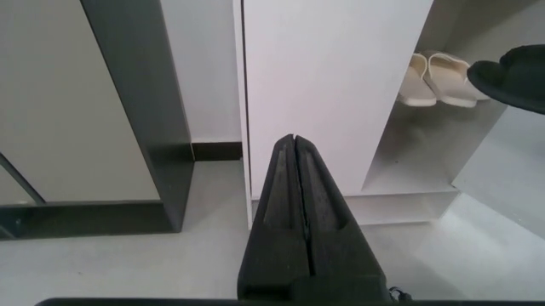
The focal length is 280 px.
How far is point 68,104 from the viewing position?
384 millimetres

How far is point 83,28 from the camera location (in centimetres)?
31.6

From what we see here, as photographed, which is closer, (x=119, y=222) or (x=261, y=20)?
(x=261, y=20)

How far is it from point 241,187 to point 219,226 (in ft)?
0.397

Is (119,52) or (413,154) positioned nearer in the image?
(119,52)

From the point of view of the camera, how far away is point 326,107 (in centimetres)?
40.7

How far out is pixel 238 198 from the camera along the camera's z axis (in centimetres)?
70.3

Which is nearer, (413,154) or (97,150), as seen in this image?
(97,150)

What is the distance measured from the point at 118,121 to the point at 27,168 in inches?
8.11

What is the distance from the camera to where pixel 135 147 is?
1.450 feet

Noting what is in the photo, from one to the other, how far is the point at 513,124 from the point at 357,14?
0.325 m

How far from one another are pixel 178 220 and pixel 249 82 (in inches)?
14.88

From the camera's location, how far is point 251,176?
0.501m

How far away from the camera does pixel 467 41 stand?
538 millimetres

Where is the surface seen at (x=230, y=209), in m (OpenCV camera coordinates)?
(-0.093, 0.127, 0.681)

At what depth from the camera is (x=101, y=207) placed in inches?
21.84

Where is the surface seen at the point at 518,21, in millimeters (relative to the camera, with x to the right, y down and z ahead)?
(386, -209, 433)
